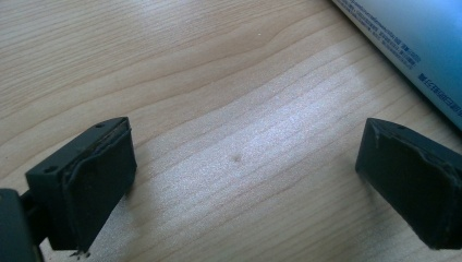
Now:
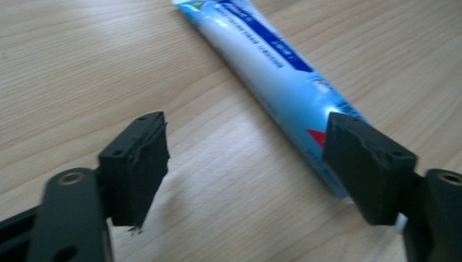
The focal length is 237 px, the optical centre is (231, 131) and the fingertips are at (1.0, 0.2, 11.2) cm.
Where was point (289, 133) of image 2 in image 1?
[429, 88]
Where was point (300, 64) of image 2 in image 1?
out of view
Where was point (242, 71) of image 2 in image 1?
[363, 7]
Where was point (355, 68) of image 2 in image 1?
out of view
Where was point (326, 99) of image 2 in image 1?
out of view
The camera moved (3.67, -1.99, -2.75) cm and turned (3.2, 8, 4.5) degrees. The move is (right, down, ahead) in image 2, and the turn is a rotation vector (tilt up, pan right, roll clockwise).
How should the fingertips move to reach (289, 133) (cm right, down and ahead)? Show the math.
In image 1: (429, 88)
Lens distortion: small
With the camera's turn undone = (429, 88) rotated by (-3.2, -8, -4.5) degrees = (374, 92)
Disparity in x = 374 - 289 = 85 px
Pixels from centre = 374 - 231 = 143 px
Depth = (focal length * move right - pixels from centre * move ahead) / disparity = (237 * 3.67 - 143 * (-2.75)) / 85 = (869.79 - (-393.25)) / 85 = 1263.04 / 85 = 14.9 cm
Right of the camera = (x - centre x) * depth / focal length = (289 - 231) * 14.9 / 237 = 3.6 cm
Down from the camera = (y - centre y) * depth / focal length = (133 - 131) * 14.9 / 237 = 0.1 cm
Offset = (right, down, depth) - fingertips = (3.6, 0.1, 14.9) - (1.0, 0.2, 11.2) = (2.6, -0.1, 3.7) cm
Between the fingers? no
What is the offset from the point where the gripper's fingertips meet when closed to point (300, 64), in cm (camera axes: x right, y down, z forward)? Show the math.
In image 1: out of view, so can't triangulate
Depth: about 14.0 cm
Right of the camera = (x - centre x) * depth / focal length = (300 - 231) * 14.0 / 237 = 4.1 cm
Down from the camera = (y - centre y) * depth / focal length = (64 - 131) * 14.0 / 237 = -4.0 cm
Offset = (right, down, depth) - fingertips = (4.1, -4.0, 14.0) - (1.0, 0.2, 11.2) = (3.1, -4.2, 2.8) cm
Between the fingers? no
